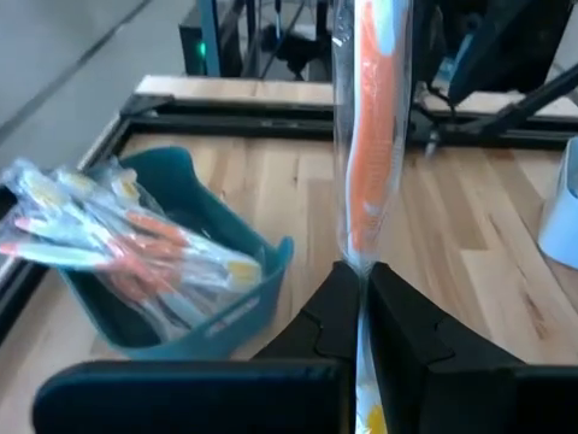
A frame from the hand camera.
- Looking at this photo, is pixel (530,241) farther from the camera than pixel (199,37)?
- Nope.
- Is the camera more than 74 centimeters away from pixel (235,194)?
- Nope.
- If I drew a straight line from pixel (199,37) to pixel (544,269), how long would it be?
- About 199.4 centimeters.
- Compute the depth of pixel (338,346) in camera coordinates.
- Close to 6.1 centimeters.
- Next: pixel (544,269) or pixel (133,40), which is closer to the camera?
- Pretty sure it's pixel (544,269).
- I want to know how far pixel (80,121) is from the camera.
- The depth is 236.5 centimeters.
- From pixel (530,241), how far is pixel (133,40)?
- ~356.3 centimeters
